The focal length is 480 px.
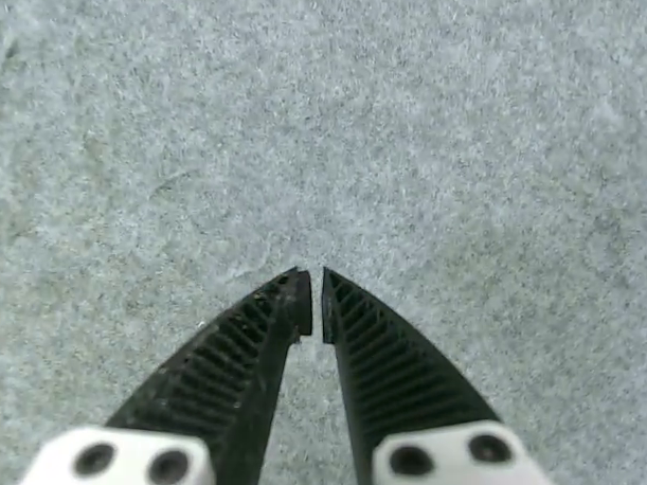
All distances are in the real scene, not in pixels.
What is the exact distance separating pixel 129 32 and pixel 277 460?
212 millimetres

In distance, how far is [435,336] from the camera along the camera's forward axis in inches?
9.64

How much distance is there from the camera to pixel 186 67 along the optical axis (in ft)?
0.69

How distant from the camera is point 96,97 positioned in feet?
0.68

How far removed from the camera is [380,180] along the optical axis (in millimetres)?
229

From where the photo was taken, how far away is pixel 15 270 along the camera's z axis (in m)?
0.21

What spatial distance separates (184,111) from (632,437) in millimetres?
294

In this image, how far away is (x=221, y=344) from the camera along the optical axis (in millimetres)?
105

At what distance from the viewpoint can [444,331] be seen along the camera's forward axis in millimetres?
245

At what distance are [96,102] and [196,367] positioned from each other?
0.519ft

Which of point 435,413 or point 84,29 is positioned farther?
point 84,29

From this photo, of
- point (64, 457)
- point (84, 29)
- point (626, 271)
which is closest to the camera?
point (64, 457)

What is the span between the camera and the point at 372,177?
0.747ft

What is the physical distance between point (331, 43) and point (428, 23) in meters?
0.05

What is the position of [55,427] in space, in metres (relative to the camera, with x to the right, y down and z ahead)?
(-0.125, 0.086, 0.227)

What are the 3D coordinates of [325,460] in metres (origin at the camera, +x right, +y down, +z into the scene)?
(0.001, 0.110, 0.247)

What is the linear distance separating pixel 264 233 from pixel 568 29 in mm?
176

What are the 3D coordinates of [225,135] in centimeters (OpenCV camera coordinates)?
(-4.5, -4.9, 21.7)

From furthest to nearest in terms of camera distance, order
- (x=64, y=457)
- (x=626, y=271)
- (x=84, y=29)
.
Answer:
(x=626, y=271)
(x=84, y=29)
(x=64, y=457)

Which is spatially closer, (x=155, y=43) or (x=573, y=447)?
(x=155, y=43)

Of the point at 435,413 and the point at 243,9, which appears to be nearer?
the point at 435,413

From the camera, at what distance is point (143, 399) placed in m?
0.09

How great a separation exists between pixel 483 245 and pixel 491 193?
2.6 cm
